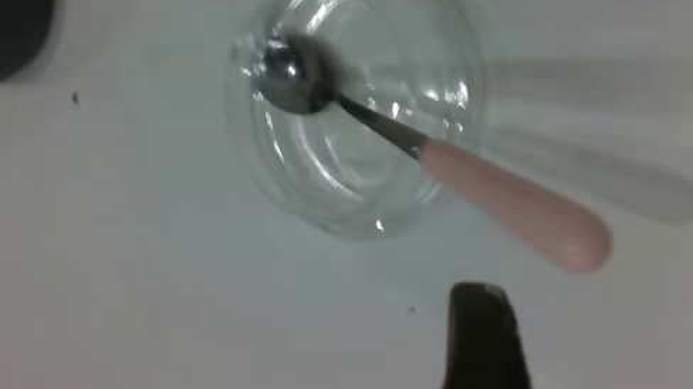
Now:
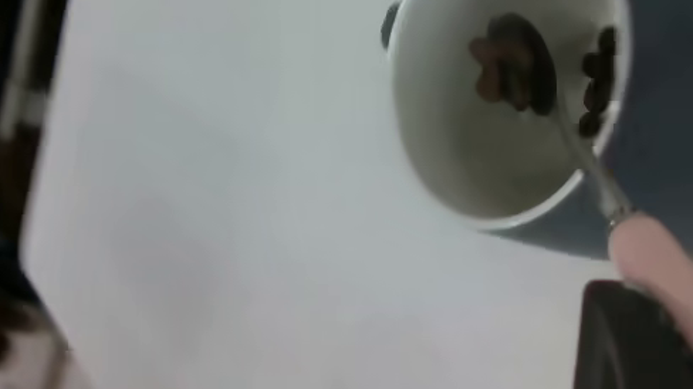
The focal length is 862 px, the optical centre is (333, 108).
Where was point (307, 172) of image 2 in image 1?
out of view
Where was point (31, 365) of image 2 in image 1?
out of view
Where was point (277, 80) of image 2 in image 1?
out of view
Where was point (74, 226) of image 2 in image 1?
out of view
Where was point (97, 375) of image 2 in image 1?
out of view
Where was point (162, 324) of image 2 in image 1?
out of view
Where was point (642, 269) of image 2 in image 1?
moved
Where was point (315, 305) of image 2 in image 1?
out of view
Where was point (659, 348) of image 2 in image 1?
on the gripper
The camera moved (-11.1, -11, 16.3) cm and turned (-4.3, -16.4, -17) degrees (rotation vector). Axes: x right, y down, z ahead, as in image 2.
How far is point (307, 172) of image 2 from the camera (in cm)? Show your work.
In image 1: out of view, so can't triangulate
Depth ~ 41.5 cm
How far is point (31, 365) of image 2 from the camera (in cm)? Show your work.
In image 1: out of view, so can't triangulate
Depth ~ 172.8 cm
